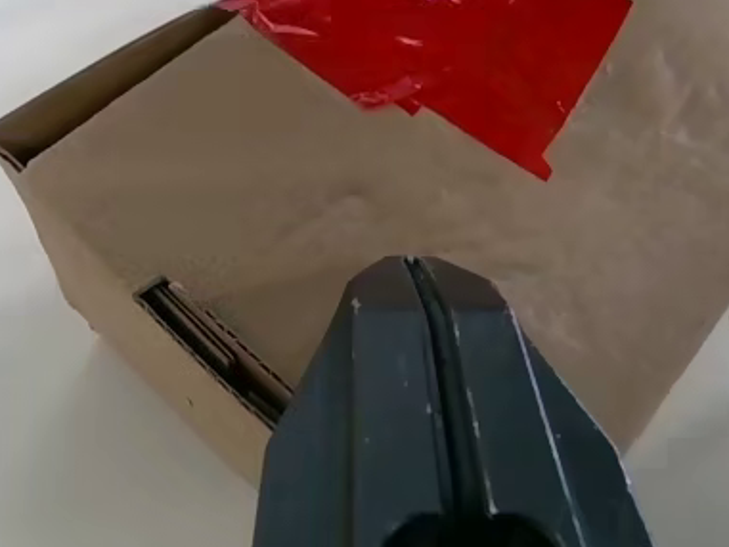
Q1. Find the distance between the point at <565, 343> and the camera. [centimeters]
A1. 10.6 centimeters

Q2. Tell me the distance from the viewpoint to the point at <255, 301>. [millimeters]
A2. 102 millimeters

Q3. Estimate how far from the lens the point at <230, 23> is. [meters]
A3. 0.125 meters

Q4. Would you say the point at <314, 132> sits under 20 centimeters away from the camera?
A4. yes

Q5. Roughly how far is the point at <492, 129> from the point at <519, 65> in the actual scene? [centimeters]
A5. 1.6 centimeters

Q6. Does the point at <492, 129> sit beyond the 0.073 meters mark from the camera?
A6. yes

